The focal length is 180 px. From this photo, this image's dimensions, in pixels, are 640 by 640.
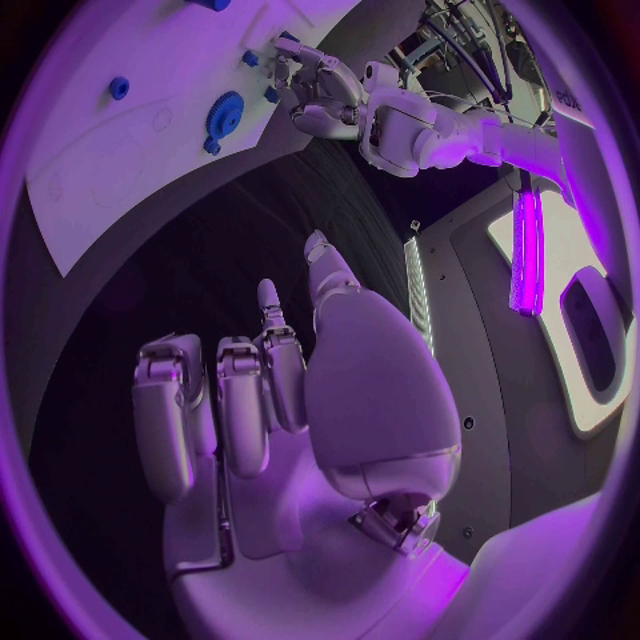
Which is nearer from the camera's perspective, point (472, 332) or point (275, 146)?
point (275, 146)

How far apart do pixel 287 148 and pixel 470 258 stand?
7.362 feet

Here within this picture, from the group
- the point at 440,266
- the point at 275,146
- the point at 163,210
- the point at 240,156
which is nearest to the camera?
the point at 163,210

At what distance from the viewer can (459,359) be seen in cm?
124.4

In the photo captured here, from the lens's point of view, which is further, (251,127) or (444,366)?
(444,366)

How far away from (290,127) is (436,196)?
2.987 meters

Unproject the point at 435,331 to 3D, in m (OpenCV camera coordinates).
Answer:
(1.205, 0.096, 1.556)

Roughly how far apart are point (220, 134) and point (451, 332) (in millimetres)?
1916

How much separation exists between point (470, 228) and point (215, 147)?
9.519 ft

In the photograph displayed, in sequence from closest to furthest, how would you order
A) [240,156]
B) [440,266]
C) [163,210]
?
[163,210]
[240,156]
[440,266]

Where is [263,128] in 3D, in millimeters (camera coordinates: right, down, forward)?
(-107, -319, 284)

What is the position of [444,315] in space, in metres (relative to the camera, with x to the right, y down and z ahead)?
(1.333, -0.034, 1.559)

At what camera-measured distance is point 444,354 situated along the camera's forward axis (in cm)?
136.9

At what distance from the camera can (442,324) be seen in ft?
5.018

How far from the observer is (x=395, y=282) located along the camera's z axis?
1916 millimetres

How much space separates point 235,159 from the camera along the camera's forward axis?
30.2 centimetres

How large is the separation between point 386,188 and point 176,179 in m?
3.013

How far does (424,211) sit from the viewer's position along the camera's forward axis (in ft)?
8.022

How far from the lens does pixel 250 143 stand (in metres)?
0.291

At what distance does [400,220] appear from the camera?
2656 mm

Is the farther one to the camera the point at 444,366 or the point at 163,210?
the point at 444,366

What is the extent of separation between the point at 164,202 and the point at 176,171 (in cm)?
4.7

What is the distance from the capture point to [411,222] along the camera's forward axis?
262.1cm
